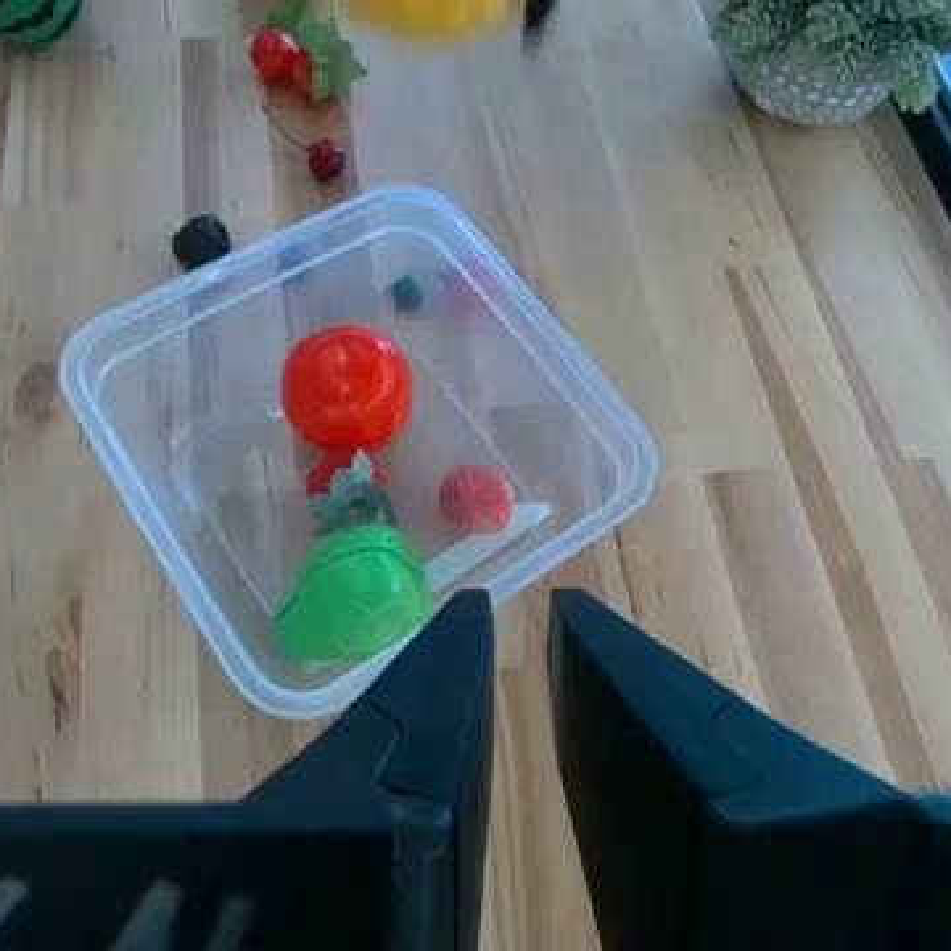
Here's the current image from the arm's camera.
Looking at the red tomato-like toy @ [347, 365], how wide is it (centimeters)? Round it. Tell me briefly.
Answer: Looks like 5 cm.
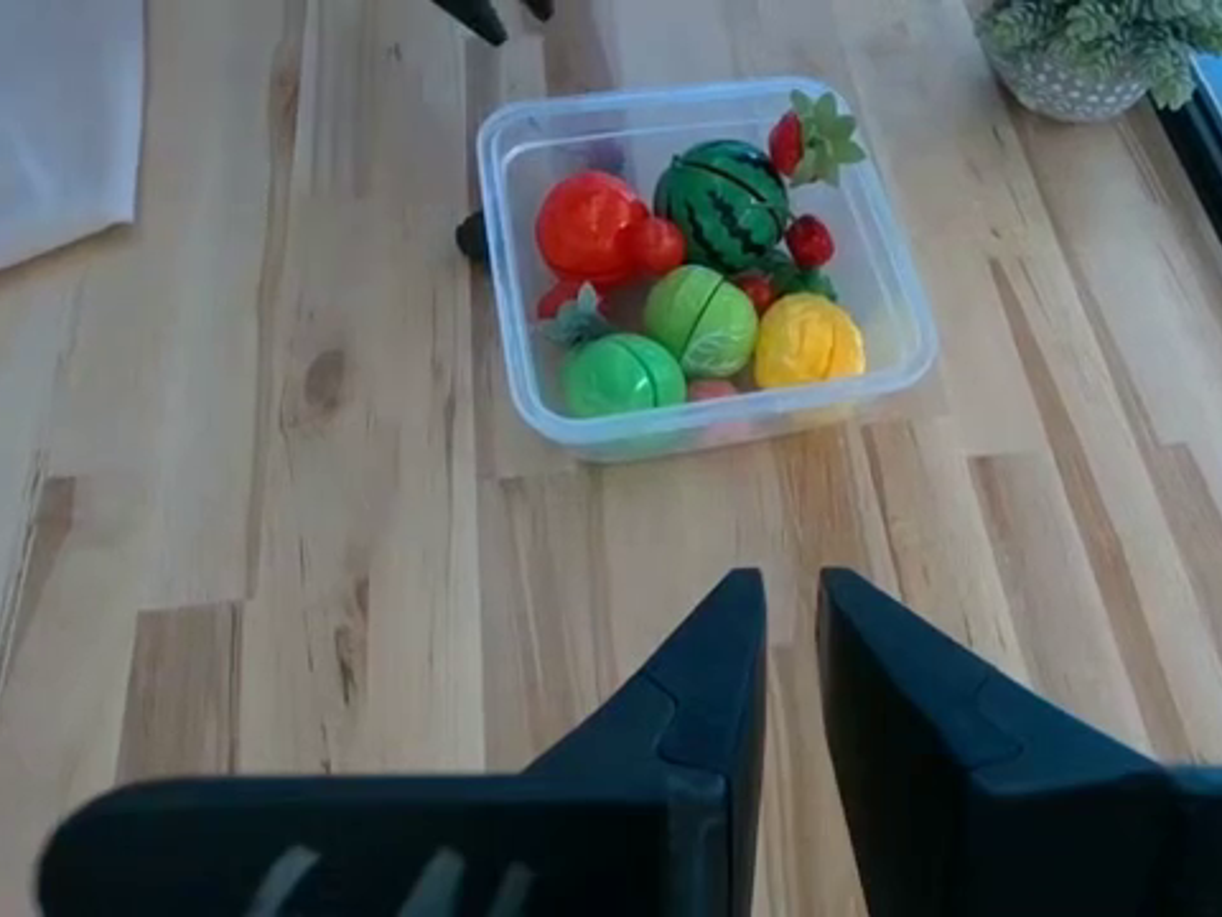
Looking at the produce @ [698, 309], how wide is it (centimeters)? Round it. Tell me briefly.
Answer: Looks like 5 cm.
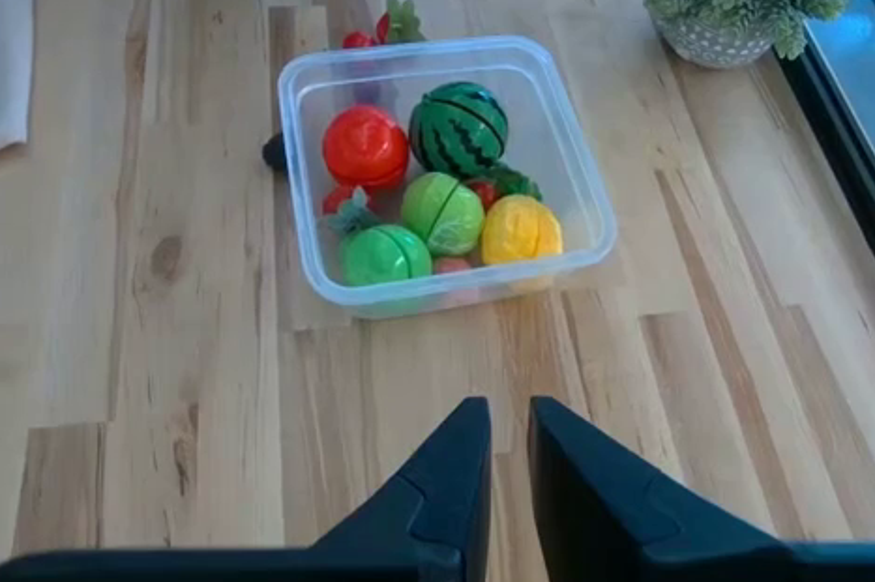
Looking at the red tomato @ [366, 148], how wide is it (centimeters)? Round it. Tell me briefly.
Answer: Looks like 6 cm.
